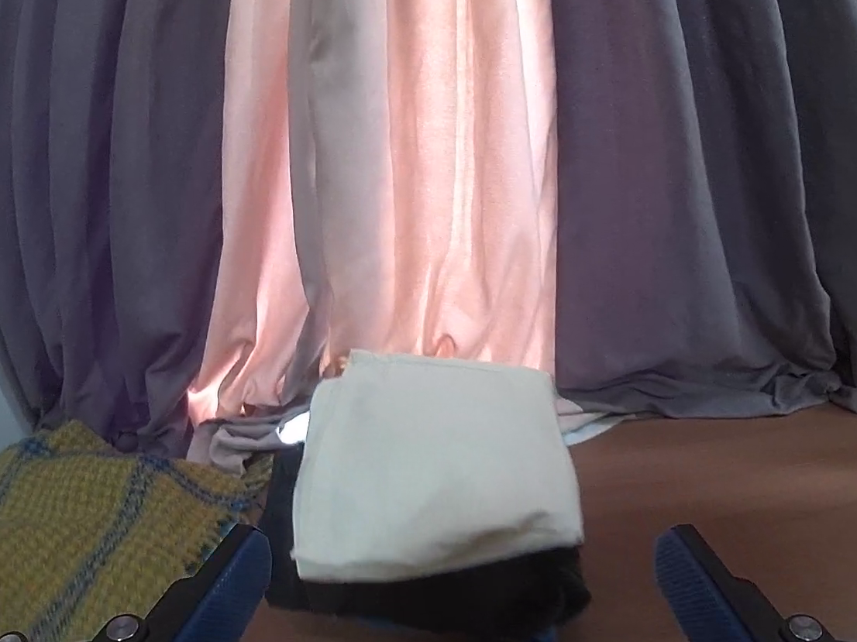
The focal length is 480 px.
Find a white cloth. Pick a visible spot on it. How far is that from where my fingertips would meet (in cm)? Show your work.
Where the fingertips would meet: pixel (466, 513), depth ≈ 13.1 cm
White cloth: pixel (435, 463), depth ≈ 35.4 cm
Forward = object depth − fingertip depth = 35.4 − 13.1 = 22.3 cm
Right of the fingertips ≈ -2.3 cm
Down from the fingertips ≈ 2.1 cm
Distance = √(forward² + right² + down²) = √(22.3² + (-2.3)² + 2.1²) = 22.5 cm
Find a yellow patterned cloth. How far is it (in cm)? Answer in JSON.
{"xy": [73, 533], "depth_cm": 44.4}
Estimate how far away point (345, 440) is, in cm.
37.9
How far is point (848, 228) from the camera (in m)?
0.509
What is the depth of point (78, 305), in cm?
51.9
